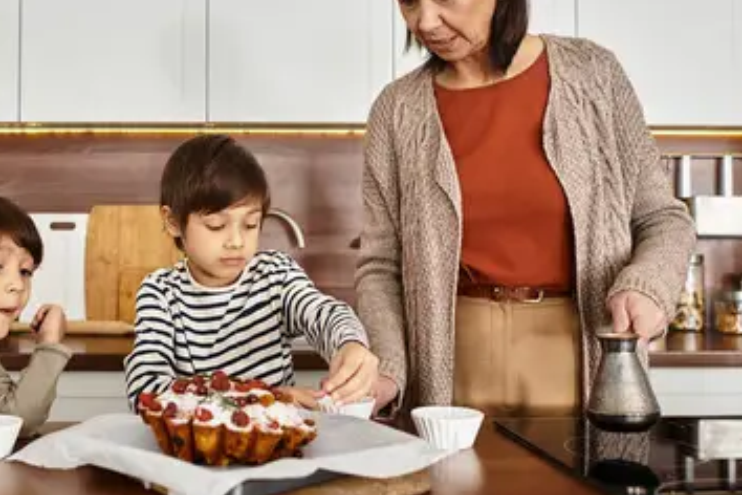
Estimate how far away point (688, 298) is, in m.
2.783
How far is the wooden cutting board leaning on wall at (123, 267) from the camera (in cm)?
267.8
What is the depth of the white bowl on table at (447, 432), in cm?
116.3
